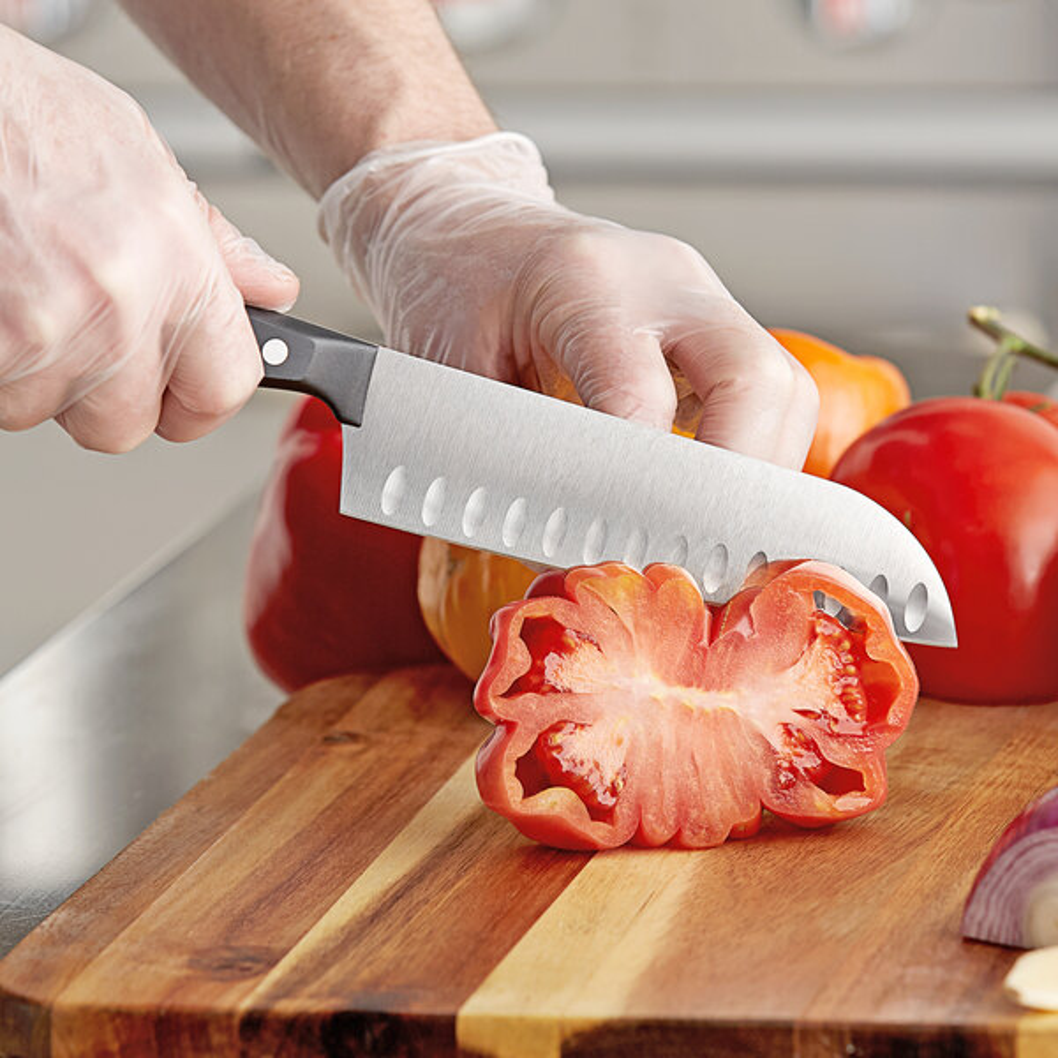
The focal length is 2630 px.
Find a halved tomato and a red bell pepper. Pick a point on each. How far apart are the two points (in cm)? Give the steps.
Halved tomato: pixel (686, 704), depth ≈ 69.2 cm
Red bell pepper: pixel (328, 572), depth ≈ 84.2 cm
Offset in the image plane ≈ 11.1 cm
Depth offset = 84.2 − 69.2 = 15.0 cm
Total distance = √(offset in the image plane² + depth offset²) = √(11.1² + 15.0²) = 18.7 cm
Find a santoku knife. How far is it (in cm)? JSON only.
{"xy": [582, 478], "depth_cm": 72.9}
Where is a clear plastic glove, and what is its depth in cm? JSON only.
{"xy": [558, 295], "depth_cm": 77.9}
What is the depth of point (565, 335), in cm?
77.4
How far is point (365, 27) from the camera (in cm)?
88.2
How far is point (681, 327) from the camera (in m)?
0.771
